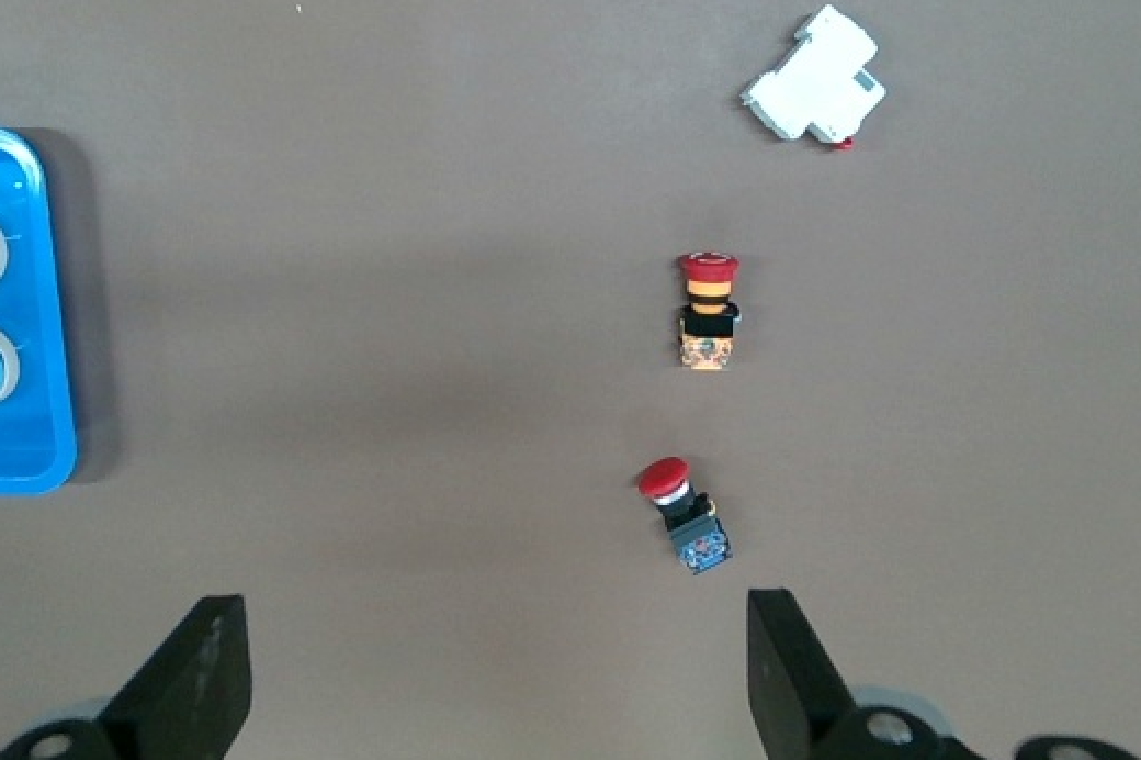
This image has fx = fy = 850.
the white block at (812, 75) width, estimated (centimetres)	8
